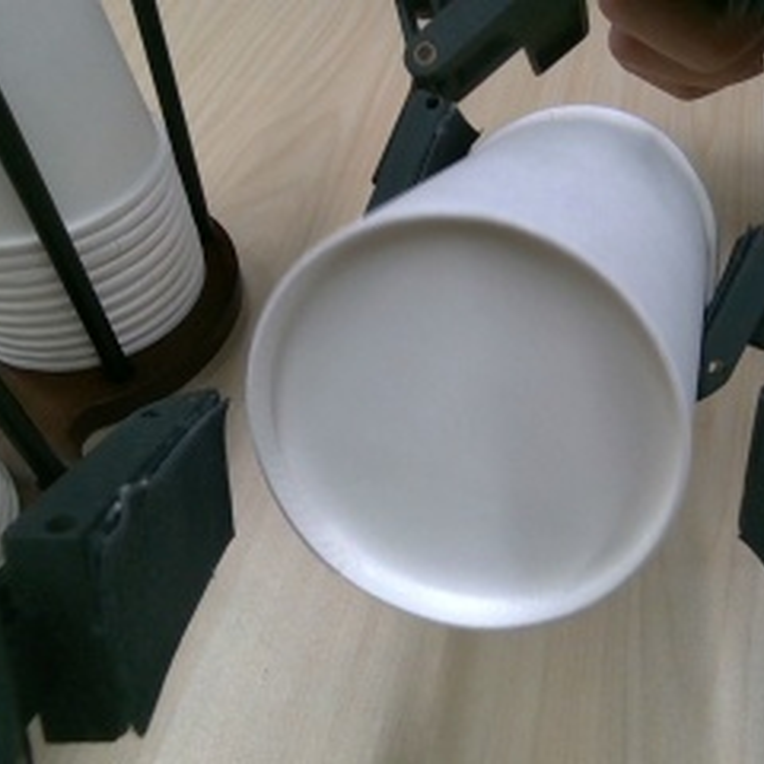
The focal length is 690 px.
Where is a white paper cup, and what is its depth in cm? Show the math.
Location: (479, 339)
Edges: (399, 198), (632, 571)
Apparent size = √((632 - 399)² + (571 - 198)²) = 440 px
True size ≈ 5.1 cm
Depth = focal length · true size / apparent size = 690 · 5.1 / 440 = 8.0 cm
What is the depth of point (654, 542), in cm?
7.8
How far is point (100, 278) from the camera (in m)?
0.188
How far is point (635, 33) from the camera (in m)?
0.183
